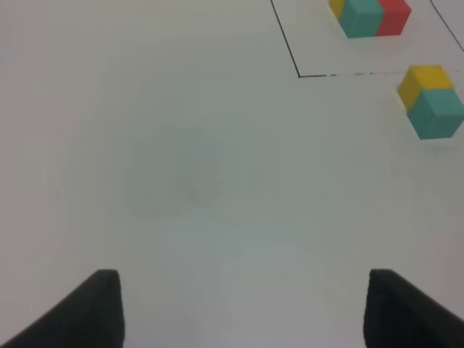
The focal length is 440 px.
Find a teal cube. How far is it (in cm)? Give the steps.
Location: (436, 115)
Opposite edges: (435, 89), (435, 138)
Size in pixels = 138 - 89 = 49 px
True size ≈ 5.2 cm
Depth = focal length · true size / size in pixels = 440 · 5.2 / 49 = 46.7 cm
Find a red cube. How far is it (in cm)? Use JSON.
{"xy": [390, 19], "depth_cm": 57.3}
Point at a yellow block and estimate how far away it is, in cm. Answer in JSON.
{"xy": [421, 77], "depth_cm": 48.9}
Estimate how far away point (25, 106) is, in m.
0.460
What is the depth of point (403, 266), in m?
0.387
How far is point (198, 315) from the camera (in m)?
0.345
